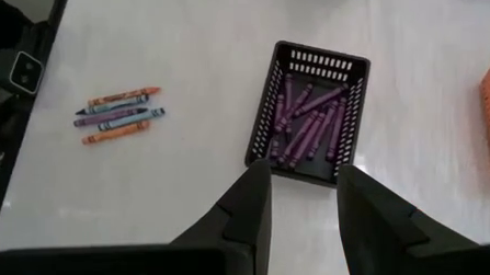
Seen from the wrist camera, the teal crayon near x=138, y=100 is offset from the fingertips by 18.0 centimetres left.
With respect to the gripper tips, the lateral displacement of the black basket near x=320, y=67 is 5.0 centimetres right.
Distance from the fingertips to the orange crayon near x=138, y=127: 37.4 centimetres.
Measured left/right from the fingertips, the purple crayon near x=342, y=100 sits 7.7 centimetres right.
Looking down the gripper's axis, the fingertips are behind the purple crayon near x=342, y=100 by 32.3 centimetres.
The camera sees the teal crayon near x=138, y=100 at a depth of 45.0 centimetres.
